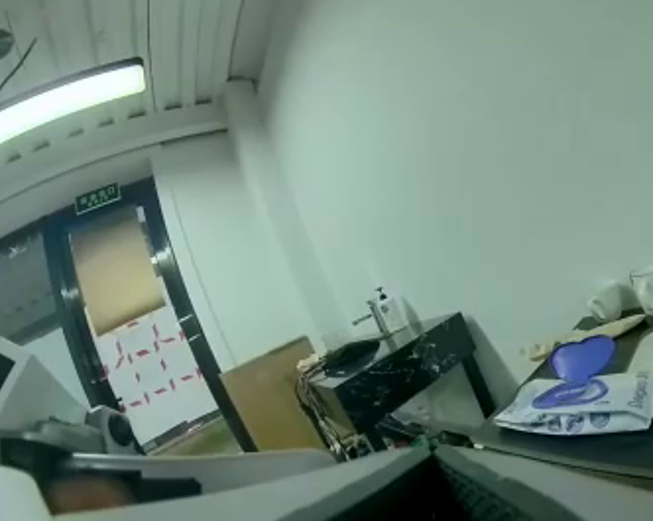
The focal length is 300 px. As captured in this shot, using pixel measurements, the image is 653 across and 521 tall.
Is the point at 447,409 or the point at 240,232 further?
the point at 240,232

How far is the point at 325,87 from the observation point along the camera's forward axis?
1.37 metres

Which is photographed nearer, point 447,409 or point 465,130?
point 465,130

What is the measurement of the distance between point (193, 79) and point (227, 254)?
1.29 meters

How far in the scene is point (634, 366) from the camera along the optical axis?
0.881 feet

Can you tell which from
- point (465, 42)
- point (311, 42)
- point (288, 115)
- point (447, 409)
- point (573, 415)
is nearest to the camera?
point (573, 415)

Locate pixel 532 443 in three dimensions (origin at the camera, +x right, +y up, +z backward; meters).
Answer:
(0.246, -0.234, -0.268)

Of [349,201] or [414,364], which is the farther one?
[349,201]

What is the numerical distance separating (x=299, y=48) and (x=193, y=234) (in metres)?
1.33

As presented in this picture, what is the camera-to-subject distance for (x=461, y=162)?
31.13 inches

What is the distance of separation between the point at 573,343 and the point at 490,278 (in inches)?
18.06

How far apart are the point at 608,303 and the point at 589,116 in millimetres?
412

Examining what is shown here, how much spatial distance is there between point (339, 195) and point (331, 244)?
1.082 ft

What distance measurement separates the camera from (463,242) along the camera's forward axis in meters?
0.86

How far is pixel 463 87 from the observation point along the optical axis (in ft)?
2.35

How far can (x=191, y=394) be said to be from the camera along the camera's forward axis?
6.747 ft

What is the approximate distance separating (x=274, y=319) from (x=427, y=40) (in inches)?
70.51

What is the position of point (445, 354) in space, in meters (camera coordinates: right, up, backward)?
(0.362, -0.297, -0.845)

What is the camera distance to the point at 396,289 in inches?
50.06

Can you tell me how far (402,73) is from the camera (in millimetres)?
914

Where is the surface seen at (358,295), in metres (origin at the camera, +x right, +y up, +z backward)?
(0.170, -0.190, -1.615)

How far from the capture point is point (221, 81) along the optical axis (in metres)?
2.20

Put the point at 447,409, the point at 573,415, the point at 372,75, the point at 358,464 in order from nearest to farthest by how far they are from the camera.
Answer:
the point at 358,464 < the point at 573,415 < the point at 372,75 < the point at 447,409
